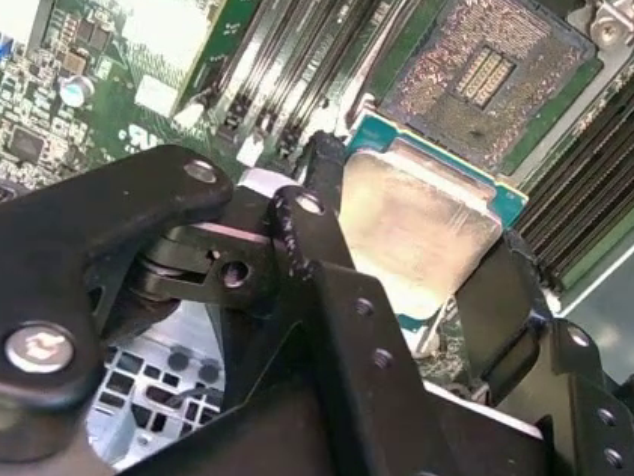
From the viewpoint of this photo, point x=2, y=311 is 65 millimetres away.
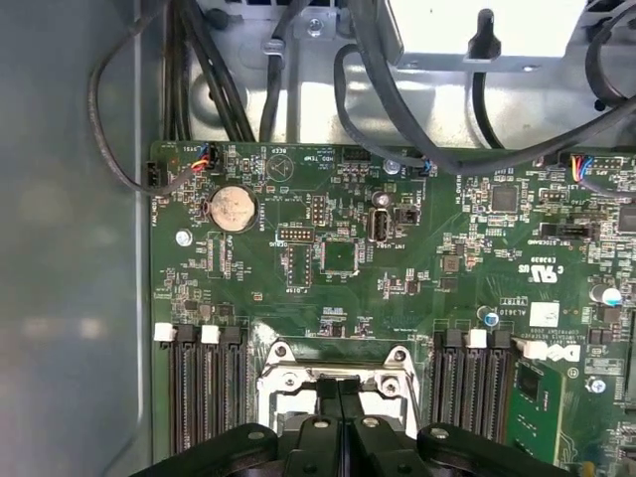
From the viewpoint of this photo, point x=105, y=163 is 149 millimetres away.
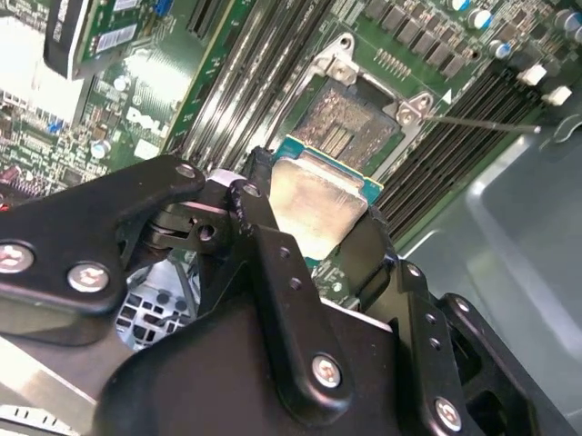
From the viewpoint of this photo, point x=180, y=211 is 99 millimetres away.
